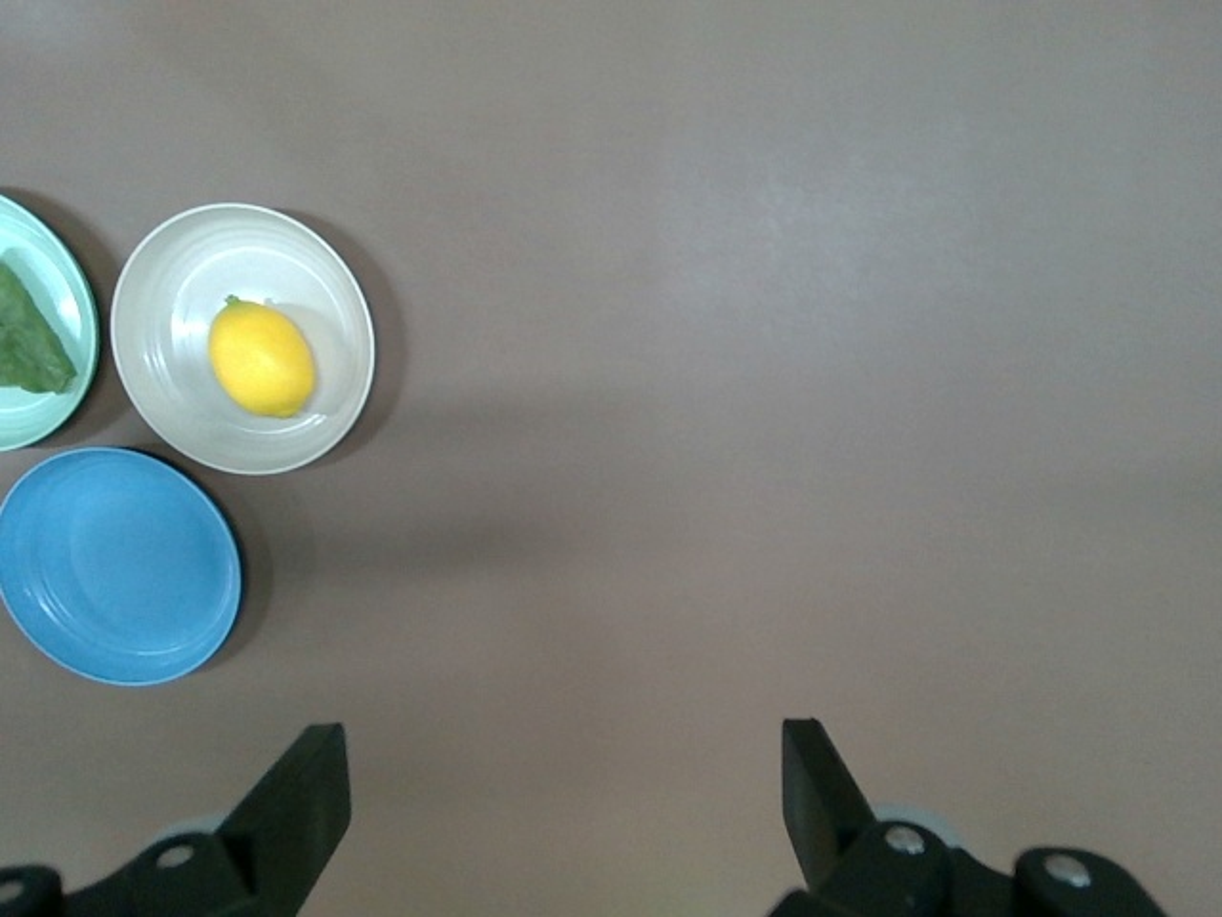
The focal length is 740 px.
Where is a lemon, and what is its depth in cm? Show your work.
Location: (260, 360)
Opposite edges: (217, 316), (304, 402)
Apparent size = sqrt((304 - 217)**2 + (402 - 316)**2) = 122 px
Real size ~ 8.0 cm
Depth = focal length * real size / apparent size = 740 * 8.0 / 122 = 48.5 cm
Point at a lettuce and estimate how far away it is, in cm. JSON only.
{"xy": [29, 342], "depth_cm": 54.7}
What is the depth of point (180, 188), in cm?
54.7
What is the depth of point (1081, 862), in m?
0.095
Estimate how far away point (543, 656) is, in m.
0.605
